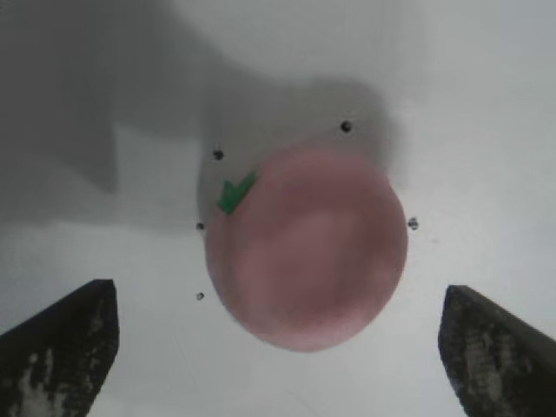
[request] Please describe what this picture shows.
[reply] A rounded pink object with a small green piece at its edge rests on a pale surface marked with small dark dots, with dark gripper fingers visible at the lower corners.
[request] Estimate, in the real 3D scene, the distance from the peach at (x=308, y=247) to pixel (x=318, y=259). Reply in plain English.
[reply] Between the peach at (x=308, y=247) and pixel (x=318, y=259), the distance is 0.005 metres.
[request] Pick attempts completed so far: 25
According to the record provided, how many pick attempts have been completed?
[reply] 25 pick attempts
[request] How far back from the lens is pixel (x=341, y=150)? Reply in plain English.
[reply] Along the camera's viewing axis, pixel (x=341, y=150) is 0.171 metres out.
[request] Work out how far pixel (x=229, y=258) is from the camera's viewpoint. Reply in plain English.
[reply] Measured from the camera, pixel (x=229, y=258) is 0.143 metres away.
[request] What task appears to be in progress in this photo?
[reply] The gripper appears to be approaching an object to pick it up.
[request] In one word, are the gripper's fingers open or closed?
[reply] Open
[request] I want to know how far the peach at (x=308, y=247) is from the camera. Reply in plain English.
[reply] The peach at (x=308, y=247) appears at a camera distance of 0.141 metres.
